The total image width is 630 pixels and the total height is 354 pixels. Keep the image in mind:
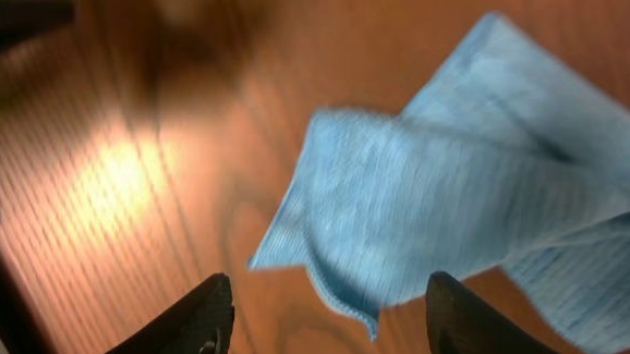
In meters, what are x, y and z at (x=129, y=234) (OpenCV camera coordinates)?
(-0.124, 0.038, 0.239)

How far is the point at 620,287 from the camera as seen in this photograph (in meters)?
0.246

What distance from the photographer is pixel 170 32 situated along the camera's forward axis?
0.222 metres

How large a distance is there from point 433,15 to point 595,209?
0.164 meters

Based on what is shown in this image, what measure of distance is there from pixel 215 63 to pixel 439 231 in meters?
0.177

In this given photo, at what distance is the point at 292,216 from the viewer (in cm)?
23.4

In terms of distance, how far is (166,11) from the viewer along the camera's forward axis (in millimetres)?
221

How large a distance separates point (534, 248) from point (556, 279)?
4.6cm

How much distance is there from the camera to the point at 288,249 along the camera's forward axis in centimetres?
23.6

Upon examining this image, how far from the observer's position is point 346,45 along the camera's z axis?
0.735 ft

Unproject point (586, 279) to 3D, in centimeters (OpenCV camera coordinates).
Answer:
(19.4, 7.3, 24.6)

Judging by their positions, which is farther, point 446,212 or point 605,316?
point 605,316

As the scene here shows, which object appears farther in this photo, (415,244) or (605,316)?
(605,316)

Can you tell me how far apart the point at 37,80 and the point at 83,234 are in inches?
4.06

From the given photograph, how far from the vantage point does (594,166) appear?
8.94 inches

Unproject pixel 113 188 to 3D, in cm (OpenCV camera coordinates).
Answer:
(-13.2, 0.8, 23.5)

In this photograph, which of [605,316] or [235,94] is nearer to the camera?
[235,94]

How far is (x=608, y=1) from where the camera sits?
0.222 meters

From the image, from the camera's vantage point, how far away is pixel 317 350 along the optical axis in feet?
0.824

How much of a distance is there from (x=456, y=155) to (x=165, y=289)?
21.2 centimetres

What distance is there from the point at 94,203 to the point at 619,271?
366mm
